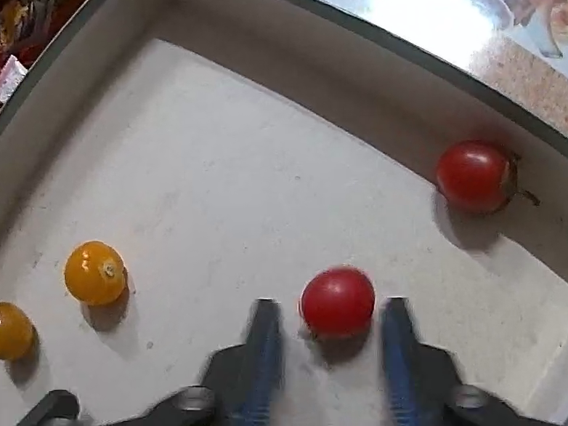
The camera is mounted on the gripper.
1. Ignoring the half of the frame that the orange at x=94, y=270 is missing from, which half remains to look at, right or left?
left
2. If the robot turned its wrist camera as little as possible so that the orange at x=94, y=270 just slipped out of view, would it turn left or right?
right
